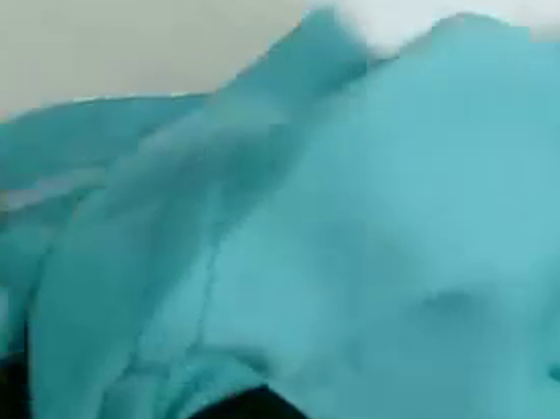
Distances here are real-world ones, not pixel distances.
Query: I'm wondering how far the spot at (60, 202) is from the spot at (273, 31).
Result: 0.061 m
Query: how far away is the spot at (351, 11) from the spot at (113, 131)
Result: 0.059 m
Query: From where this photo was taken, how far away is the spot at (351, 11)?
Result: 0.206 m
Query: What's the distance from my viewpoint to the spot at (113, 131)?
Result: 0.202 m
